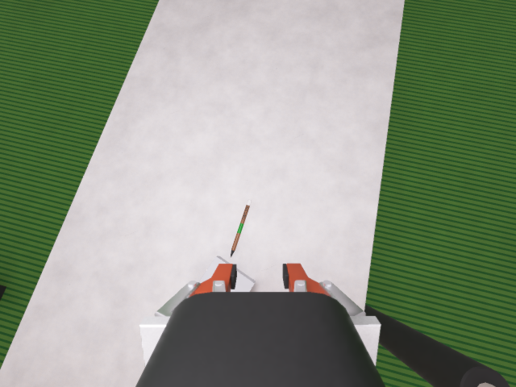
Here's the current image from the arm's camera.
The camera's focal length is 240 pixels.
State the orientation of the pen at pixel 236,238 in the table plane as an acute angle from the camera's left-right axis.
Around 72°.
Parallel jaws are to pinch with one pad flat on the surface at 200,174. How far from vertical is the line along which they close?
Around 0°.
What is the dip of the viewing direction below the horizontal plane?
Around 76°.
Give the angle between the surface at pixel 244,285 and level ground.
Around 0°.
